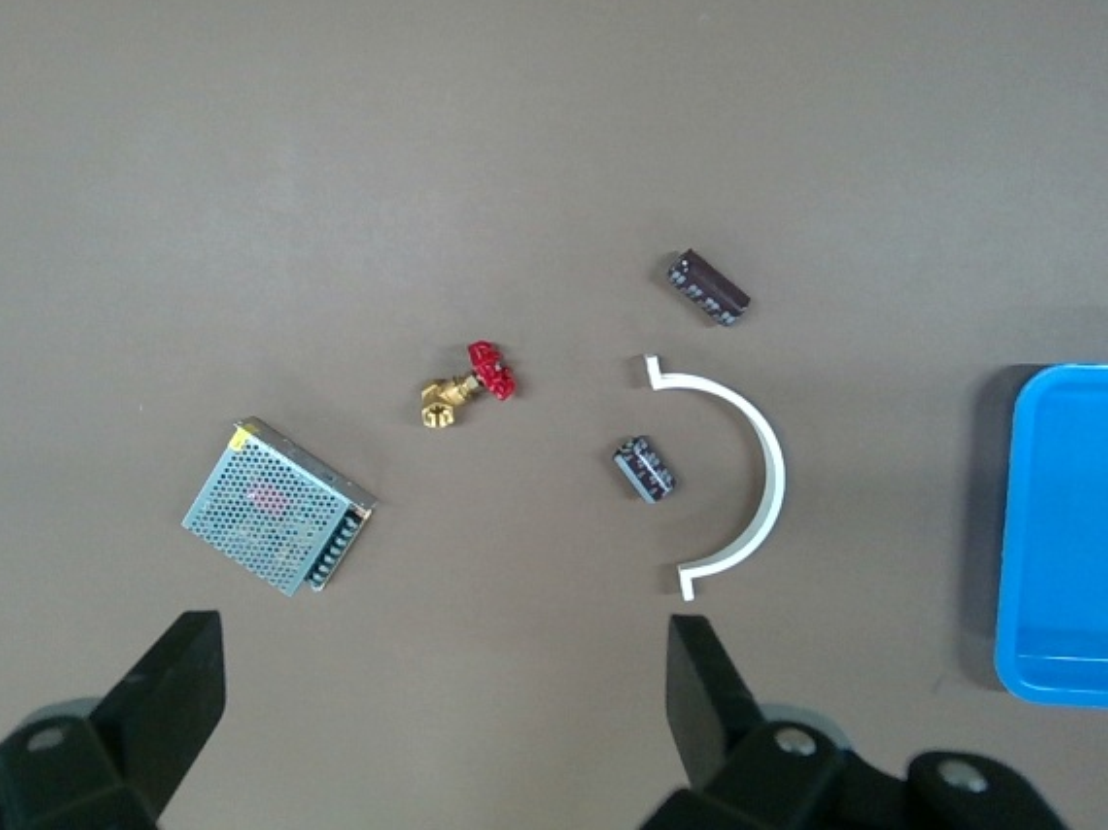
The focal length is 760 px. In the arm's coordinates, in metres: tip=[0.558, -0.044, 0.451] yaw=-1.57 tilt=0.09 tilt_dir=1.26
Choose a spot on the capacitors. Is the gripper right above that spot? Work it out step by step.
Capacitors: at (646, 469)
Spot straight below the gripper: (529, 413)
Error right in the picture ~ 0.092 m
Error up in the picture ~ -0.042 m
Picture right, in the arm's axes = (cos(yaw), sin(yaw)) = (cos(-1.57), sin(-1.57)) = (0.001, -1.000)
Picture up, in the arm's axes = (-sin(yaw), cos(yaw)) = (1.000, 0.001)
Move = error right * picture right + error up * picture up = 0.092 * (0.001, -1.000) + (-0.042) * (1.000, 0.001) = (-0.042, -0.092) m
Goal = tip + move = (0.558, -0.044) + (-0.042, -0.092) = (0.516, -0.136) m
Length of the move = sqrt((-0.042)**2 + (-0.092)**2) = 0.101 m
Lined up (within 0.02 m)? 0.101 >= 0.02, so no
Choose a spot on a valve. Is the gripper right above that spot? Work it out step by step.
Valve: at (471, 383)
Spot straight below the gripper: (529, 413)
Error right in the picture ~ -0.044 m
Error up in the picture ~ 0.028 m
Picture right, in the arm's axes = (cos(yaw), sin(yaw)) = (cos(-1.57), sin(-1.57)) = (0.001, -1.000)
Picture up, in the arm's axes = (-sin(yaw), cos(yaw)) = (1.000, 0.001)
Move = error right * picture right + error up * picture up = -0.044 * (0.001, -1.000) + 0.028 * (1.000, 0.001) = (0.028, 0.044) m
Goal = tip + move = (0.558, -0.044) + (0.028, 0.044) = (0.586, 0.000) m
Length of the move = sqrt(0.028**2 + 0.044**2) = 0.052 m
Lined up (within 0.02 m)? 0.052 >= 0.02, so no
